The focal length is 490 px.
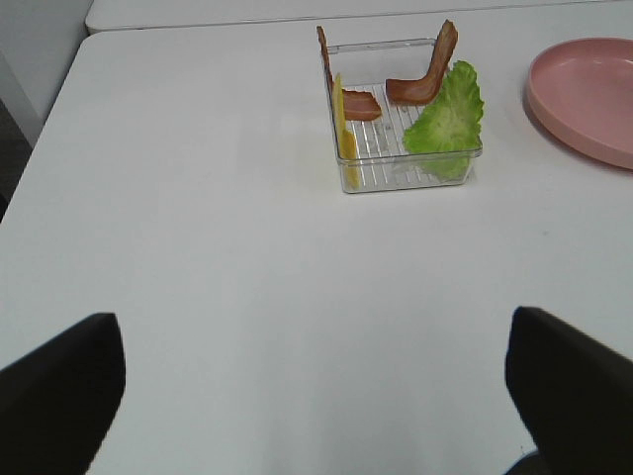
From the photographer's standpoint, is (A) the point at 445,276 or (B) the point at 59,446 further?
(A) the point at 445,276

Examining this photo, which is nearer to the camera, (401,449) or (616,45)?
(401,449)

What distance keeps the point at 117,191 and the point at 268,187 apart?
0.151 meters

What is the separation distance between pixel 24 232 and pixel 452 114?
16.78 inches

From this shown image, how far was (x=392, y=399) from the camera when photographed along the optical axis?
0.349m

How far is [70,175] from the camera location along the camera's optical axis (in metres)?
0.507

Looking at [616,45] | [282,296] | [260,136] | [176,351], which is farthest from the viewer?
[616,45]

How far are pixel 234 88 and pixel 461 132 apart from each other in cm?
27.8

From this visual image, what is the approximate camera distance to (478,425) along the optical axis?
336 millimetres

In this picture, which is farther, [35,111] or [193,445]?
[35,111]

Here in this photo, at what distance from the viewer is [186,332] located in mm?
387

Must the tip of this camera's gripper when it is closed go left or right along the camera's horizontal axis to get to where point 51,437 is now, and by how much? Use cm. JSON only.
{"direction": "left", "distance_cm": 4.8}

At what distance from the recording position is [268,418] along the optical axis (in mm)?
343

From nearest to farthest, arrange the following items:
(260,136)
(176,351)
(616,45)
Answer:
(176,351) < (260,136) < (616,45)

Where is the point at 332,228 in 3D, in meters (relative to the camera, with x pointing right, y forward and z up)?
(0.017, 0.452, -0.012)

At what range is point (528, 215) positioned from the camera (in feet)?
1.492

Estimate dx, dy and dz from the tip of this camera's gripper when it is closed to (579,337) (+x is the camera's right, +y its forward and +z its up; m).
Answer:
(0.054, -0.020, 0.007)

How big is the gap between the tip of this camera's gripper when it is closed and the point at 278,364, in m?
0.262

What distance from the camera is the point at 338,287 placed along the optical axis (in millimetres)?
410

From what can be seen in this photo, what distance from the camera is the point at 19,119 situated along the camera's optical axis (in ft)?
1.853

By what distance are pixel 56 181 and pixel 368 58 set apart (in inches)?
14.26

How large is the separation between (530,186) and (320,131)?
22.2 cm

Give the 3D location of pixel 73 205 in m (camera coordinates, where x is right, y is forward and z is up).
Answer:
(-0.235, 0.480, 0.010)

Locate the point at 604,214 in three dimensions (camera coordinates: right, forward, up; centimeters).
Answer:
(26.6, 45.3, 0.1)

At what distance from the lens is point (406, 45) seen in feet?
1.828

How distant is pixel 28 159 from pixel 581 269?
0.595 metres

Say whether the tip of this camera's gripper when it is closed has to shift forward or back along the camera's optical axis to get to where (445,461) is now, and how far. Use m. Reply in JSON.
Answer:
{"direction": "forward", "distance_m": 0.201}
